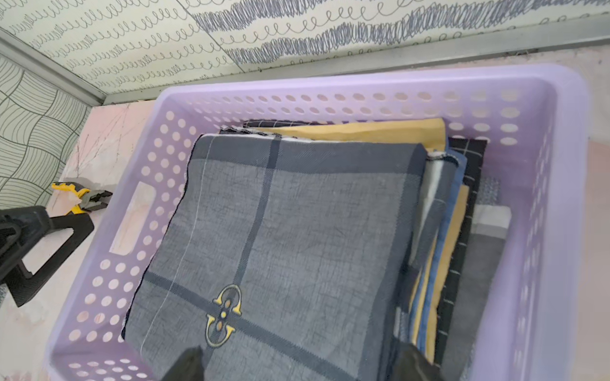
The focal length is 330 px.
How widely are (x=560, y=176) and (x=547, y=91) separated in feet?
0.152

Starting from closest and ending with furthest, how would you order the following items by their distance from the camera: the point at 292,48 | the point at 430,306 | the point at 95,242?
1. the point at 430,306
2. the point at 95,242
3. the point at 292,48

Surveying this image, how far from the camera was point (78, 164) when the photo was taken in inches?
21.37

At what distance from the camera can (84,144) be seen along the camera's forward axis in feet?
1.826

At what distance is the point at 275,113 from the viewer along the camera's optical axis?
0.290 meters

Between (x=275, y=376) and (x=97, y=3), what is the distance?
1.420 feet

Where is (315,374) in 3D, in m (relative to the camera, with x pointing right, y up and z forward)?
(0.005, -0.096, 0.187)

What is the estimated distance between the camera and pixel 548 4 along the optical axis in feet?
0.862

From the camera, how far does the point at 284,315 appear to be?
215 millimetres

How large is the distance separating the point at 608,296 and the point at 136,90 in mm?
647

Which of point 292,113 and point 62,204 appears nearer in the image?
point 292,113

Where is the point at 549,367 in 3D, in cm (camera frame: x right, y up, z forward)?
(8.9, -6.0, 12.5)

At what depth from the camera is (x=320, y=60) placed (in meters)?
0.390

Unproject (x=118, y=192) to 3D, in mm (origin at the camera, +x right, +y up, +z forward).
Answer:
(-182, -1, 312)

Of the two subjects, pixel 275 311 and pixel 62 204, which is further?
pixel 62 204

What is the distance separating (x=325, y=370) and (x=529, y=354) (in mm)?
98

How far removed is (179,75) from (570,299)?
0.515 metres

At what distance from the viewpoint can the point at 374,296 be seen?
7.07 inches

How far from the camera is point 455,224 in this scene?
0.643 feet

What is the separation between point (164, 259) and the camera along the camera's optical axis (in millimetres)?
288

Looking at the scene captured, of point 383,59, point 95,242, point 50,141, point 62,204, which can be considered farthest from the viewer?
point 50,141

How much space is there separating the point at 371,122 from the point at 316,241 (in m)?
0.095

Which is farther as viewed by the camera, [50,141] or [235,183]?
[50,141]
